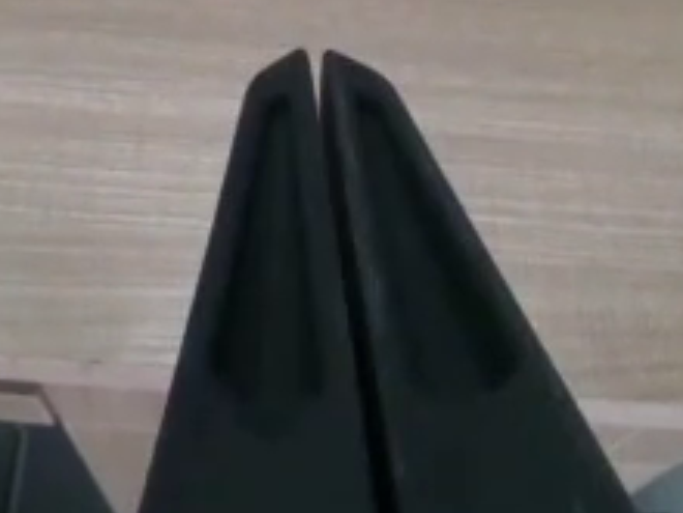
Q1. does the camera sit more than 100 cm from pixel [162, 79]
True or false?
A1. false

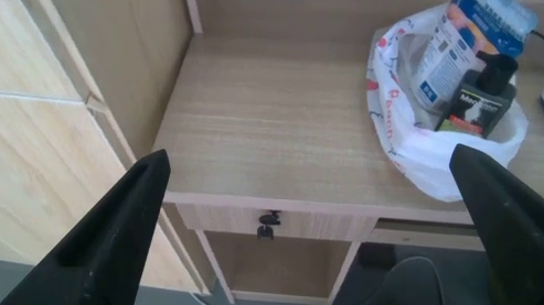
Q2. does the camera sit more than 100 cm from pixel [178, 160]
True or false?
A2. false

